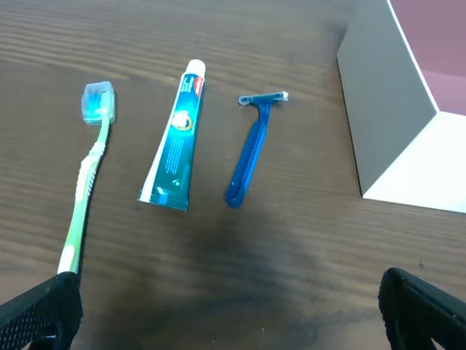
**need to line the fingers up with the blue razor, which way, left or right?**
right

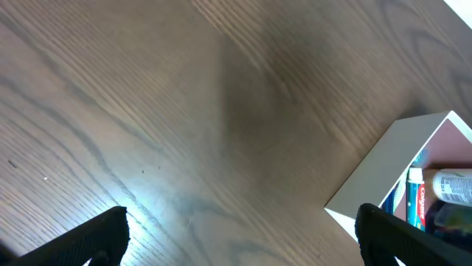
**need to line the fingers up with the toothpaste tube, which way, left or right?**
right

